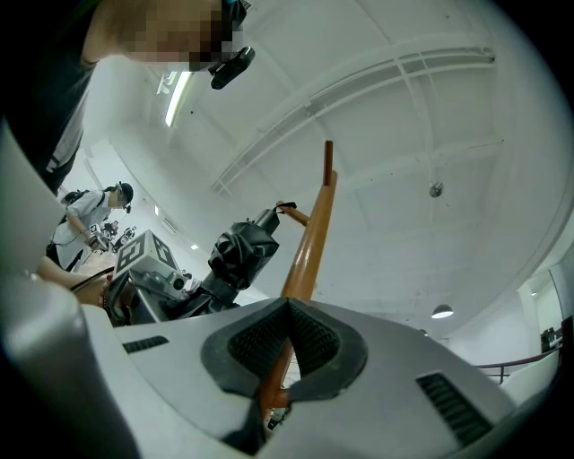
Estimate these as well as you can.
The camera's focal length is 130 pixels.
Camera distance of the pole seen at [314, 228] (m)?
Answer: That's 0.17 meters.
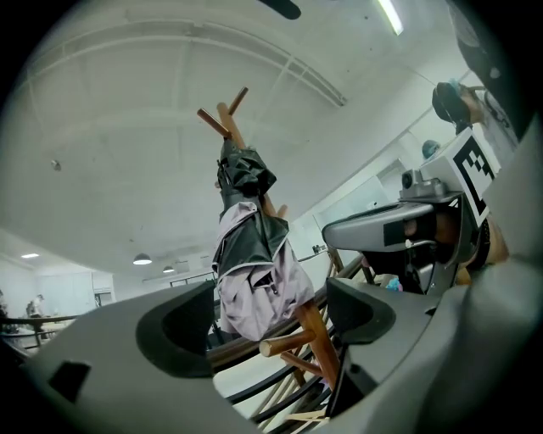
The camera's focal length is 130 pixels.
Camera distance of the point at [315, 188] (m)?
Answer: That's 3.13 meters.
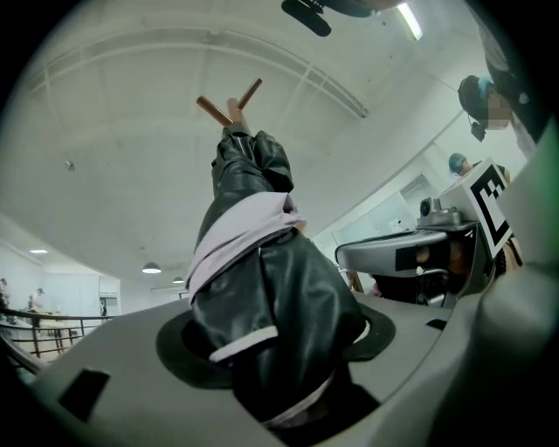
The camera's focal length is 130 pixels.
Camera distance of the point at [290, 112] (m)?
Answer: That's 1.88 meters.
